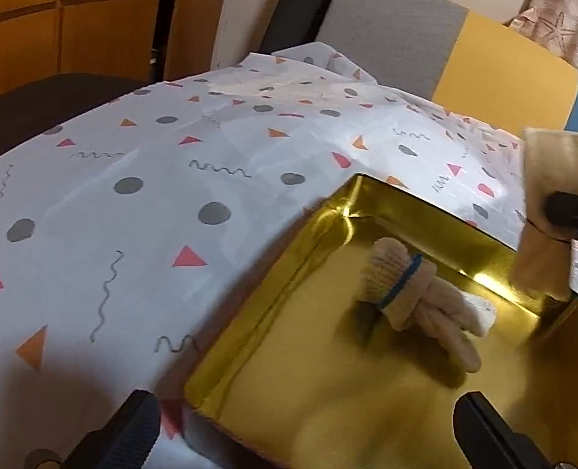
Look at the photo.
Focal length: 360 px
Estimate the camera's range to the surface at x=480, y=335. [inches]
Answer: 9.1 inches
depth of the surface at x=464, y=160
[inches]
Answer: 22.4 inches
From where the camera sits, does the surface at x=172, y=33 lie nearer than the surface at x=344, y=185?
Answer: Nope
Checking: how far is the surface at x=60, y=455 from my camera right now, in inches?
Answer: 5.5 inches
